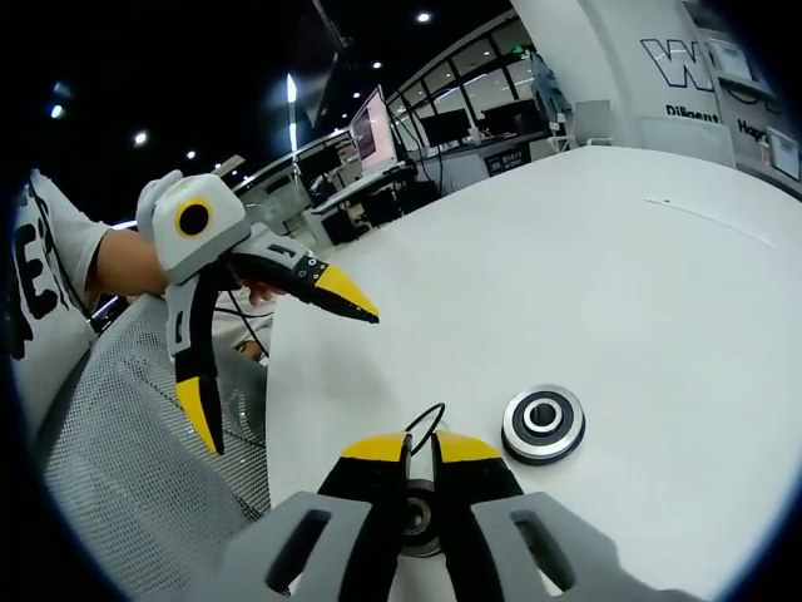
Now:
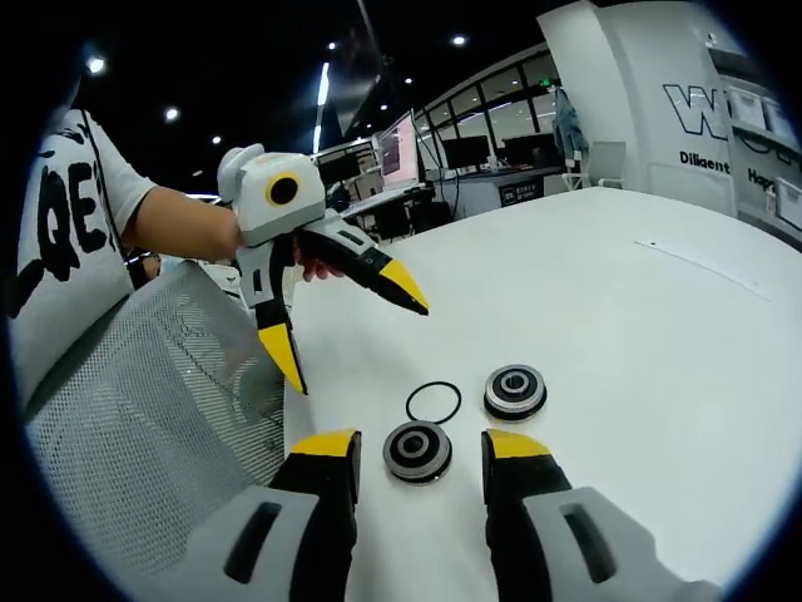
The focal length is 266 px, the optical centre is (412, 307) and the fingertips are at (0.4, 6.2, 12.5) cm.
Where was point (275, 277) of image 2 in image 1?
[199, 317]
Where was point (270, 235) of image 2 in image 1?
[194, 268]
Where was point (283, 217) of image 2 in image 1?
[202, 247]
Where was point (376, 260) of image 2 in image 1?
[310, 271]
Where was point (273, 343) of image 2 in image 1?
[187, 399]
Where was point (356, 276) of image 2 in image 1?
[296, 292]
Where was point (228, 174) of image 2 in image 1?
[142, 212]
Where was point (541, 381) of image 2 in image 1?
[579, 409]
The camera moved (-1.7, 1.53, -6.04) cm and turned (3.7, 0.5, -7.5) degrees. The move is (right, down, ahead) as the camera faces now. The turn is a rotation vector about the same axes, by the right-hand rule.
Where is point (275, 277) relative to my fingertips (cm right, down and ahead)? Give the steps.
Same point in image 1: (199, 317)
Lens distortion: too large to triangulate
Depth by eye ~ 18.3 cm
Right of the camera ~ -10.5 cm
Down from the camera ~ -2.3 cm
From the fingertips = (right, down, depth) - fingertips = (-10.5, -2.3, 18.3) - (0.4, 6.2, 12.5) = (-10.9, -8.5, 5.8) cm
Between the fingers? no
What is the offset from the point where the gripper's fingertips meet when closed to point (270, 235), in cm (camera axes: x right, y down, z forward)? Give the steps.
Same point in image 1: (194, 268)
Lens distortion: too large to triangulate
Depth by eye ~ 18.6 cm
Right of the camera ~ -11.4 cm
Down from the camera ~ -5.8 cm
From the fingertips = (right, down, depth) - fingertips = (-11.4, -5.8, 18.6) - (0.4, 6.2, 12.5) = (-11.8, -12.0, 6.1) cm
Between the fingers? no
